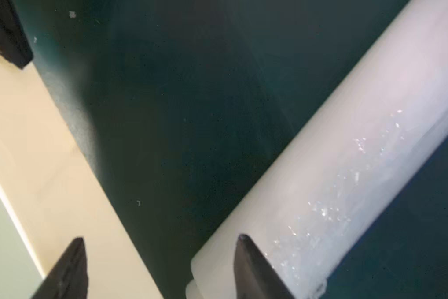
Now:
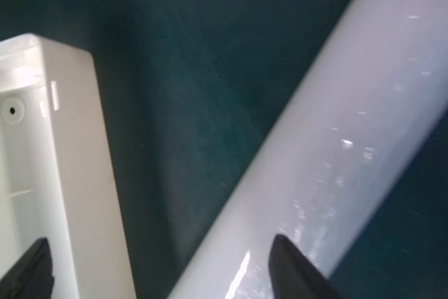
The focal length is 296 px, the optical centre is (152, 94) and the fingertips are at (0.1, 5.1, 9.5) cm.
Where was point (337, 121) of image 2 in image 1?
[357, 132]
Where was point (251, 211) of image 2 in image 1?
[275, 197]
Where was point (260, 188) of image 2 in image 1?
[285, 178]
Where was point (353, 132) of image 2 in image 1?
[369, 142]
